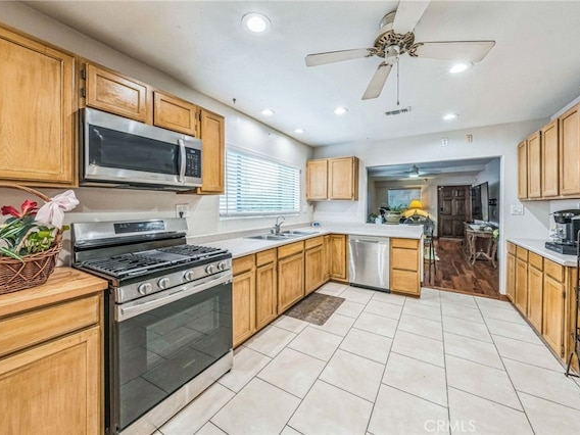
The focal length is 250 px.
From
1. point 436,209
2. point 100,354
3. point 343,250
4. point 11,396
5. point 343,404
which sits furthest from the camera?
point 436,209

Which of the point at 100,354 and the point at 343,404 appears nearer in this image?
the point at 100,354

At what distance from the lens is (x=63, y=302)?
1224 mm

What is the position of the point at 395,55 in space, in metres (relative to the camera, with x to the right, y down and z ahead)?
(0.72, -1.10, 1.64)

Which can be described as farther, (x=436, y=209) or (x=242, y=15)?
(x=436, y=209)

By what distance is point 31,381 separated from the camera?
114 cm

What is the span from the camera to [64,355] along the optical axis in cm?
123

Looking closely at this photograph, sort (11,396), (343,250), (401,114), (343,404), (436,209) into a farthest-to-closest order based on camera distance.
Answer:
(436,209) → (343,250) → (401,114) → (343,404) → (11,396)

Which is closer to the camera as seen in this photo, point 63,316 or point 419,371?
point 63,316

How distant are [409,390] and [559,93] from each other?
3253 mm

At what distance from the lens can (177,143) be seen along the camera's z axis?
203cm

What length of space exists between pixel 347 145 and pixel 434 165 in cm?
166

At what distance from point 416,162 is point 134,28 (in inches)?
153

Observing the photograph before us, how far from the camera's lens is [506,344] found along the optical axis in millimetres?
2234

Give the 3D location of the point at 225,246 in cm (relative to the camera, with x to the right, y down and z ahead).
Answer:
(-67, 30, 261)

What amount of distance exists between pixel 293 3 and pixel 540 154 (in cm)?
306

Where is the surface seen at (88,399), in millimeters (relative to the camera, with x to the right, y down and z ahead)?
(-1013, 920, 1299)

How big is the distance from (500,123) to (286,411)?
4.27 metres

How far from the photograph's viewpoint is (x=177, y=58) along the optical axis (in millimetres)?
2056

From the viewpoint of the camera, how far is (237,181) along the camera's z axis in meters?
3.20

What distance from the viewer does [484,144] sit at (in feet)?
11.3

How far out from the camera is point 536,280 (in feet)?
7.81

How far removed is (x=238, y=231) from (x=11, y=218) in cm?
196
